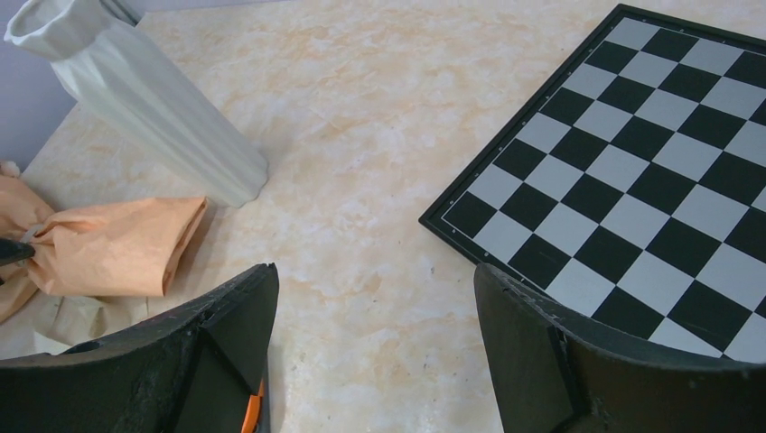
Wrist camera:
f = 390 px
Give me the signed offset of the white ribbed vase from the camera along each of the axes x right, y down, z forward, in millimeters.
(-210, -118, 301)

